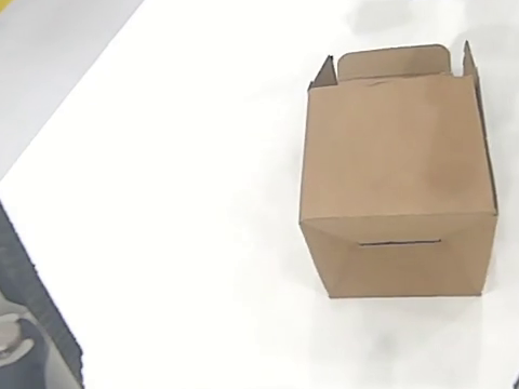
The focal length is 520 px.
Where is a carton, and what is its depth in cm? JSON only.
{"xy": [399, 183], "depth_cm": 22.4}
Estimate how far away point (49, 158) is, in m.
0.396
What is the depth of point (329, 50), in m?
0.401
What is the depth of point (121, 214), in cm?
34.9
